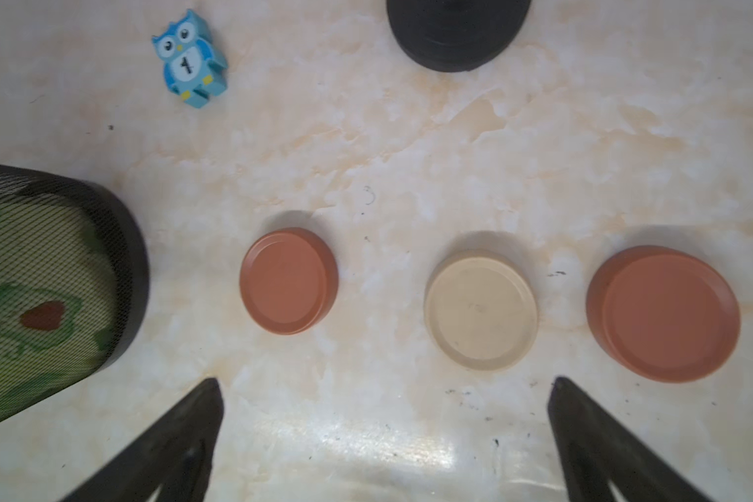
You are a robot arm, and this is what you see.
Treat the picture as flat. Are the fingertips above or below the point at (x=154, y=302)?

Below

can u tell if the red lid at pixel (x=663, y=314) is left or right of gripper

Right

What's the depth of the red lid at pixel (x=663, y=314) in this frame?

Approximately 21.9 cm

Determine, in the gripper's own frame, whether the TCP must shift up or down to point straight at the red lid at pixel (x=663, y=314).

Down

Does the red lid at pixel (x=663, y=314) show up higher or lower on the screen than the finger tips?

Higher

